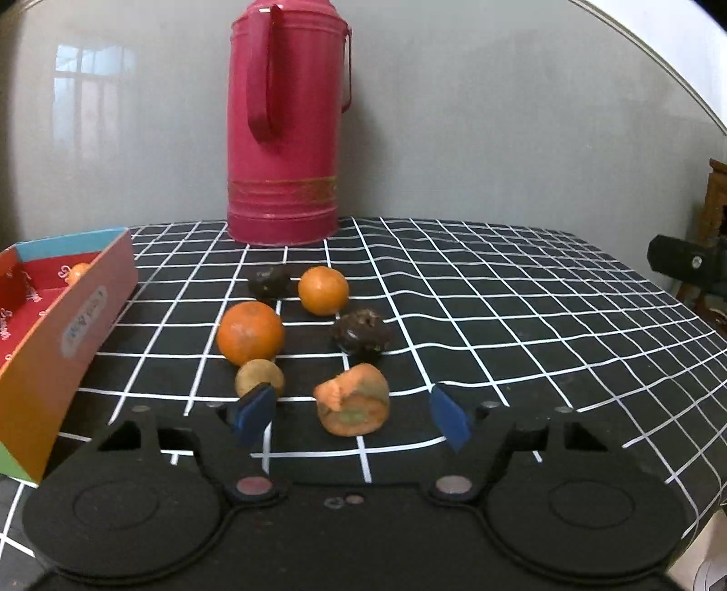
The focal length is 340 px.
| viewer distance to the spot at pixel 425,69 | 43 centimeters |
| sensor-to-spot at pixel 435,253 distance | 39 centimeters |
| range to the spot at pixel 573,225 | 60 centimeters |
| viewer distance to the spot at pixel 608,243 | 63 centimeters |
